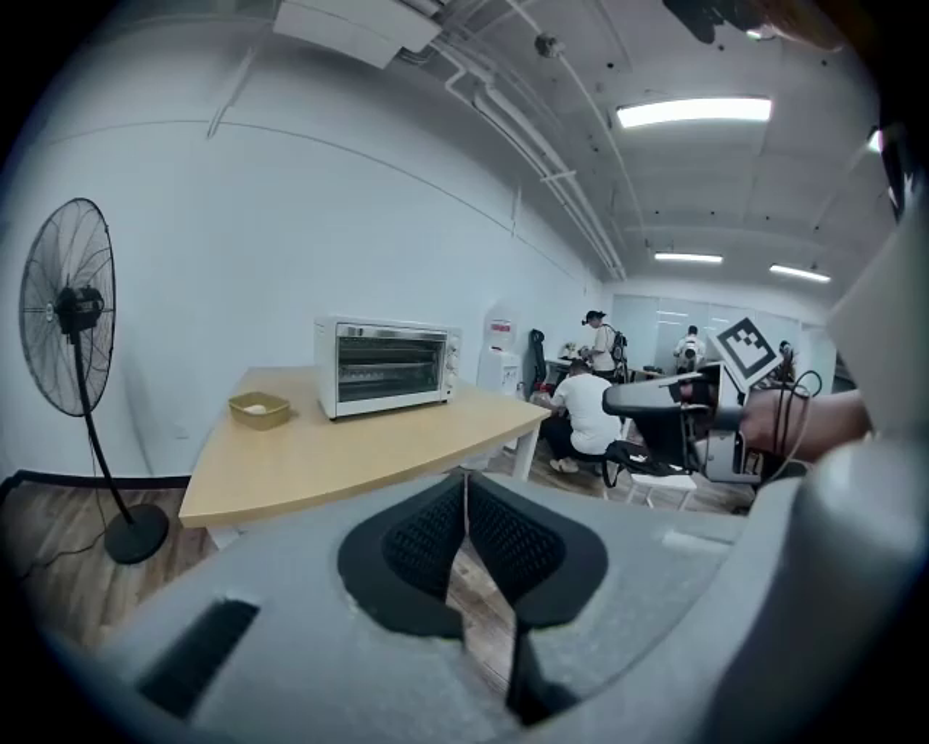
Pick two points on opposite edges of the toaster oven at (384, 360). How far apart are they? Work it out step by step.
Real size ≈ 24.7 cm
Edge pixels: (380, 411), (388, 321)
Size in pixels = √((388 - 380)² + (411 - 321)²) = 90 px
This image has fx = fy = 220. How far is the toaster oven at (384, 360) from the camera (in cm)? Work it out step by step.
Depth = focal length × real size / size in pixels = 220 × 24.7 / 90 = 60.4 cm
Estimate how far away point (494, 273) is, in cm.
204.1
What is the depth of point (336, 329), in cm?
46.0
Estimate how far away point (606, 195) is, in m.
2.651
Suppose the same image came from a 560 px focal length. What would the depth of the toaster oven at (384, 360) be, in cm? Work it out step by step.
Depth = focal length × real size / size in pixels = 560 × 24.7 / 90 = 153.7 cm
